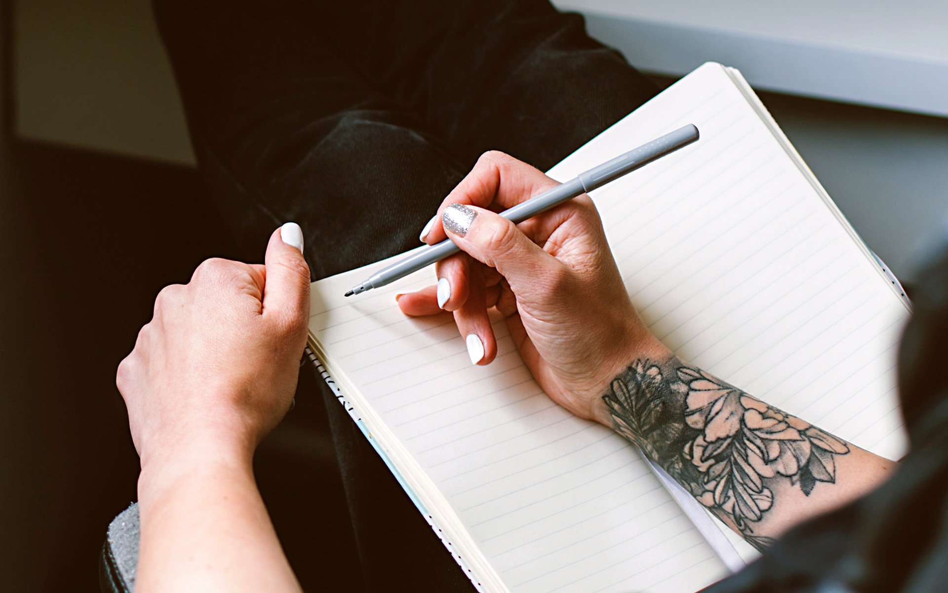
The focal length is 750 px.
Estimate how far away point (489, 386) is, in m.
0.296
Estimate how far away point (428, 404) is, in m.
0.285
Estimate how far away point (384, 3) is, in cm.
43.3
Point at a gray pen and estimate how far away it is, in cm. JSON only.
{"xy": [542, 203], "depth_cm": 29.1}
